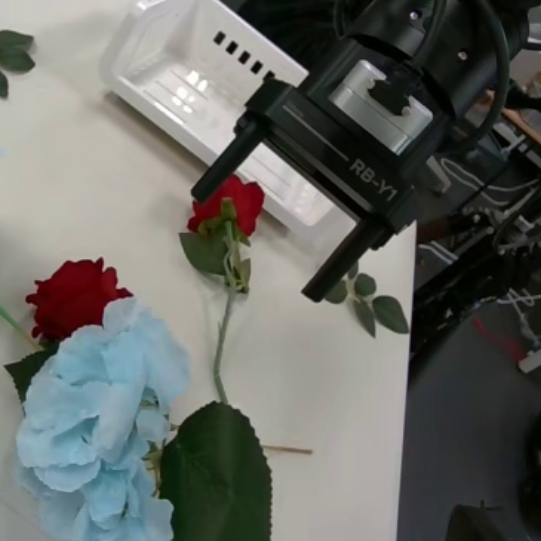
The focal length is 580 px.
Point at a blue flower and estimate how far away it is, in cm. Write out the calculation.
Location: (86, 432)
Edges: (18, 433), (151, 447)
Size in the image = sqrt((151 - 18)^2 + (447 - 433)^2) = 134 px
Real size: about 8.5 cm
Distance from the camera = focal length * real size / size in the image = 580 * 8.5 / 134 = 36.8 cm
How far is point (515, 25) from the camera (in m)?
0.320
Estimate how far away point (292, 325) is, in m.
0.658
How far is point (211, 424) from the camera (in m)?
0.383
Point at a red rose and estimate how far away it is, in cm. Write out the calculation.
Location: (71, 297)
Edges: (36, 322), (115, 273)
Size in the image = sqrt((115 - 36)^2 + (322 - 273)^2) = 93 px
Real size: about 7.2 cm
Distance from the camera = focal length * real size / size in the image = 580 * 7.2 / 93 = 44.9 cm
